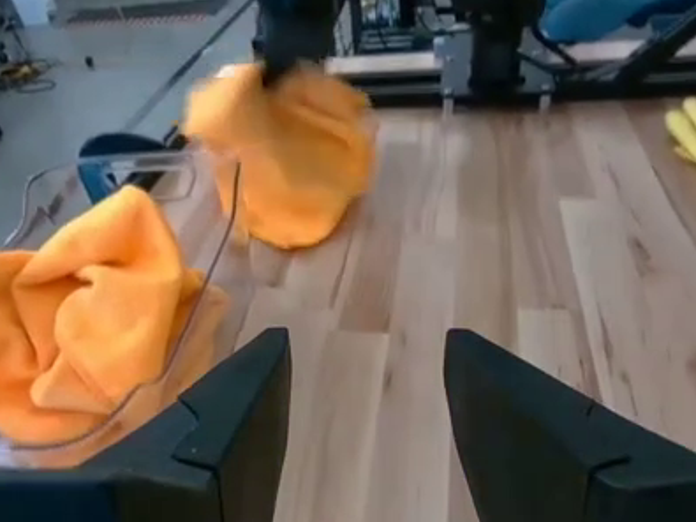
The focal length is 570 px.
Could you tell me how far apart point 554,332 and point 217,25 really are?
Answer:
454.3 cm
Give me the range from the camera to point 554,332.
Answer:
39.3 cm
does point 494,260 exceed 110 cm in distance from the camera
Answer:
no
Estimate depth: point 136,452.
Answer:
6.0 cm
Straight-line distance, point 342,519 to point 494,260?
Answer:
23.9 cm
